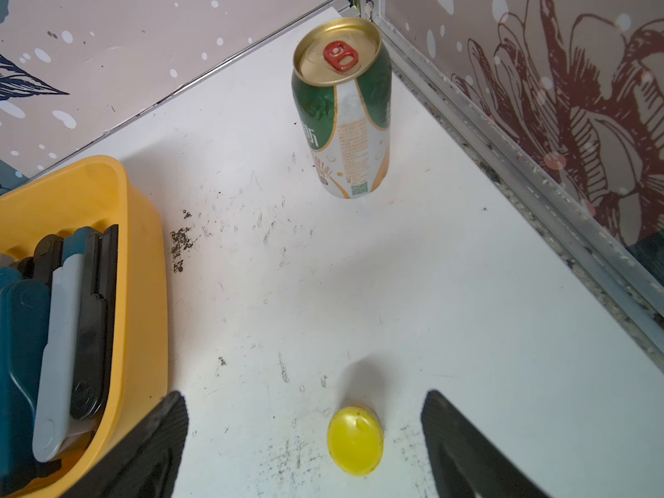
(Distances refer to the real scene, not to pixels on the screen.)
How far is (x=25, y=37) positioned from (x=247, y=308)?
399mm

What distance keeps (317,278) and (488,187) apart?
0.161 meters

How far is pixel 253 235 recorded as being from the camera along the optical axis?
26.7 centimetres

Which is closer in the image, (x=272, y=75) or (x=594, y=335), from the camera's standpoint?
(x=594, y=335)

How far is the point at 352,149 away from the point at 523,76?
17.8cm

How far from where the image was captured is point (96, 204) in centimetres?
27.1

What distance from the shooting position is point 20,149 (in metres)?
0.359

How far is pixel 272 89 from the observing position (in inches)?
13.28

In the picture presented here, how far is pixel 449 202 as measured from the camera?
0.250 m

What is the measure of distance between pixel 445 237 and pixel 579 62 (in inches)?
5.52

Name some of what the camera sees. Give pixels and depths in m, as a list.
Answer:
- small yellow cap (355, 440): 0.168 m

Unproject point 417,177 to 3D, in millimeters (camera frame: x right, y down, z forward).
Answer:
(76, -61, 263)

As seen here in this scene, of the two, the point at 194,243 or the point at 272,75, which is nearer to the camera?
the point at 194,243

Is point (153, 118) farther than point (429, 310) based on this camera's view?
Yes

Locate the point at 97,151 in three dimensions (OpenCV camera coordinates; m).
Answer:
(-0.325, -0.126, 0.354)

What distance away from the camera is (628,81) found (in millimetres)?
194

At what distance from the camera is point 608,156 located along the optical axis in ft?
0.758

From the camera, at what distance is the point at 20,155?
36.3 cm
